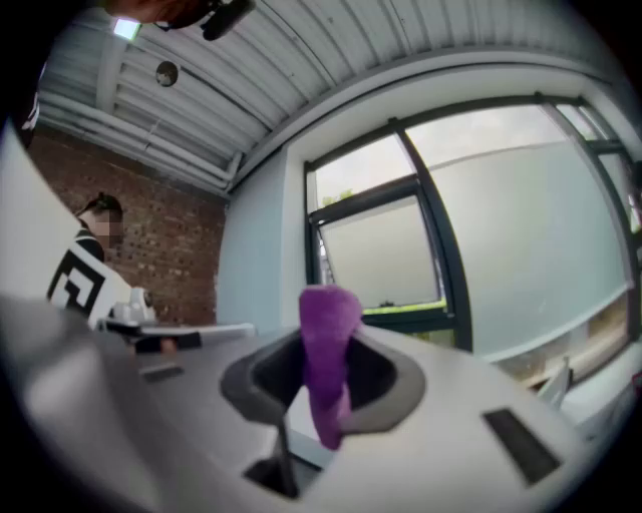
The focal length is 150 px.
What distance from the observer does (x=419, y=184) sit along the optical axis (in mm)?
702

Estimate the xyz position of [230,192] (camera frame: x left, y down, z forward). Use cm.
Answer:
(111.7, -72.2, 156.3)

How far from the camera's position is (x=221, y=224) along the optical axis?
143.8cm

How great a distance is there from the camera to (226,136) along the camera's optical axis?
109.2 centimetres

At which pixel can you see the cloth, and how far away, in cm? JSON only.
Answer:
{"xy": [327, 356], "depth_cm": 8.0}

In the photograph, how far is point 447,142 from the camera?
695mm

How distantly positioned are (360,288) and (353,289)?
0.189 ft

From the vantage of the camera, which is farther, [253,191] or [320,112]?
[253,191]

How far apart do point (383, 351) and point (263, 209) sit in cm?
114.2

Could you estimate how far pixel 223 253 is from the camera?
1328 millimetres

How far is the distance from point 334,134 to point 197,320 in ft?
6.492

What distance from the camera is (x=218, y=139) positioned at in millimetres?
1129

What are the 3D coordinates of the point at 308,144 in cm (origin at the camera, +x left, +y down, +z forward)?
(12.8, -89.6, 108.5)

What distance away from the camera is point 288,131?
101.8cm

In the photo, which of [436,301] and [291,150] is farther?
[291,150]

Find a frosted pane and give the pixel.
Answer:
(527, 251)

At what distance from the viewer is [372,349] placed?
0.219 ft

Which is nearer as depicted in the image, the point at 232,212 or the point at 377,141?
the point at 377,141

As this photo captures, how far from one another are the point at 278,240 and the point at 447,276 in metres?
0.895
